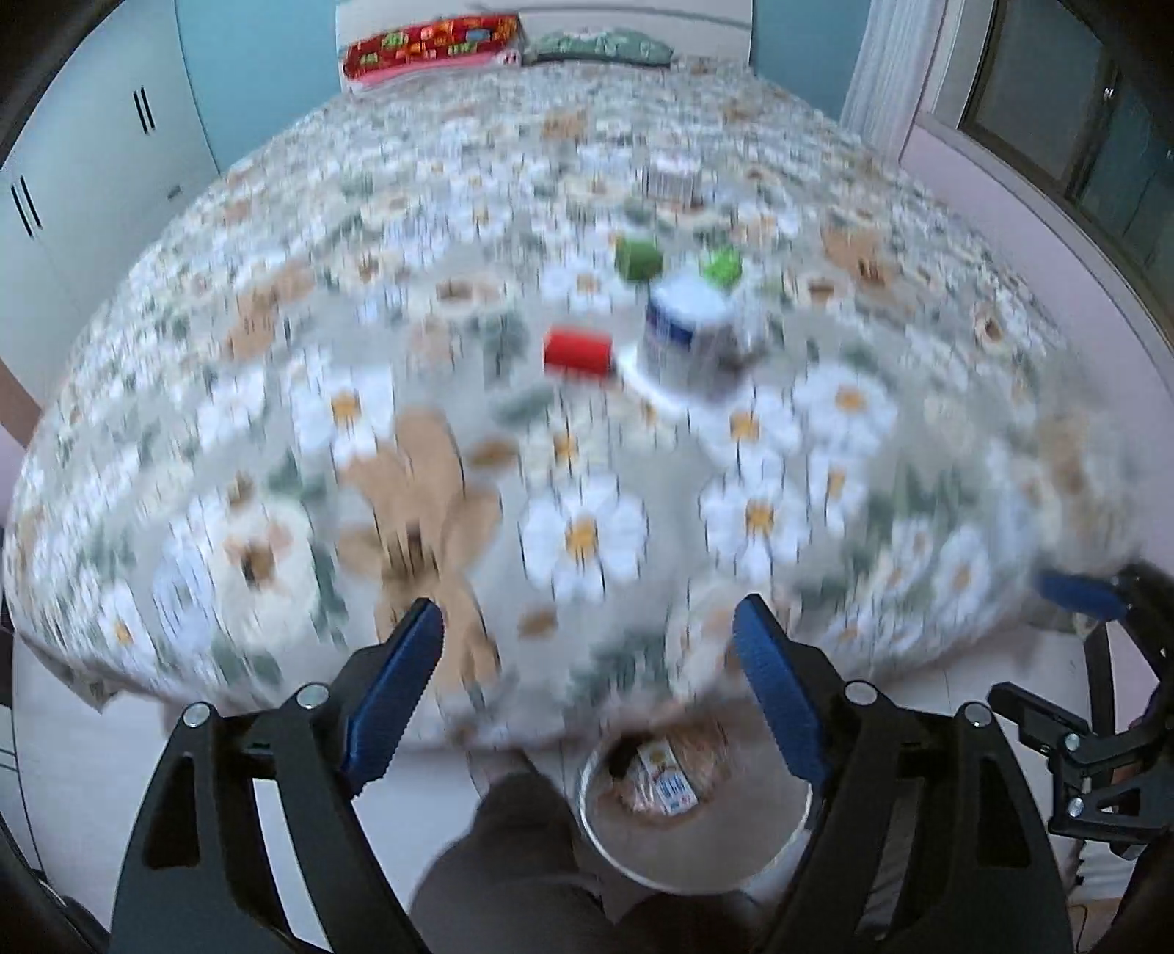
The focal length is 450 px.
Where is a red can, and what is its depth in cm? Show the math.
Pixel: (579, 354)
Edge pixels: (543, 349), (613, 356)
Apparent span = √((613 − 543)² + (356 − 349)²) = 70 px
Actual span ≈ 4.4 cm
Depth = focal length × actual span / apparent span = 450 × 4.4 / 70 = 28.3 cm
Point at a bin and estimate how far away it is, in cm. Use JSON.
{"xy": [734, 851], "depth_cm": 38.7}
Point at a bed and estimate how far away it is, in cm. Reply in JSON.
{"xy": [293, 352], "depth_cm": 29.1}
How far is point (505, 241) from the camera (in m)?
0.362
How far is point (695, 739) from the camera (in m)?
0.601
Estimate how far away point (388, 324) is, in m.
0.302
